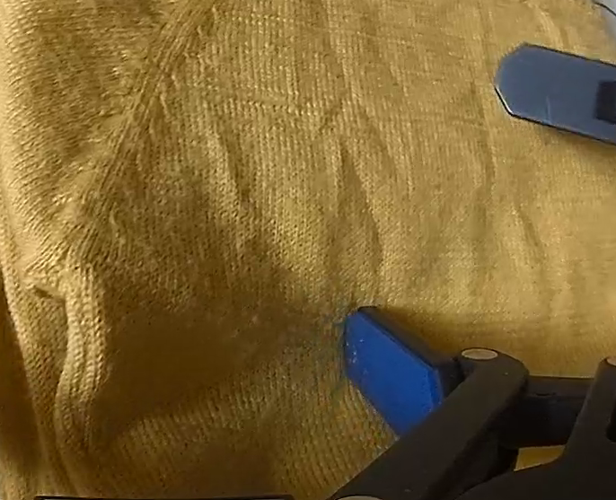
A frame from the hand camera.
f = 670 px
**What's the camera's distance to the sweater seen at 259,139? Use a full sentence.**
In camera coordinates, the sweater seen at 259,139 has a depth of 14.4 cm.

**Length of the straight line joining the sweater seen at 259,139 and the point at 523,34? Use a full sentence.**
The actual distance between the sweater seen at 259,139 and the point at 523,34 is close to 10.3 cm.

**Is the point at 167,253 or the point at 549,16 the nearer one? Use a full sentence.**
Comparing how far the point at 167,253 and the point at 549,16 are from the camera, the nearer is the point at 167,253.

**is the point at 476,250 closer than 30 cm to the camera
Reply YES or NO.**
YES

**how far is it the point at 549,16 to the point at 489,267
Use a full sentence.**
Measured point to point, the point at 549,16 and the point at 489,267 are 9.6 cm apart.

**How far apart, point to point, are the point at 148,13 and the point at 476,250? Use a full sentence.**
The direct distance between the point at 148,13 and the point at 476,250 works out to 9.6 cm.

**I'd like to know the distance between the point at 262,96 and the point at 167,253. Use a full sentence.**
Taking depth into account, the point at 262,96 and the point at 167,253 are 4.5 cm apart.

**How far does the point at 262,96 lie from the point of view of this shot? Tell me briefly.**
The point at 262,96 is at a depth of 14.8 cm.

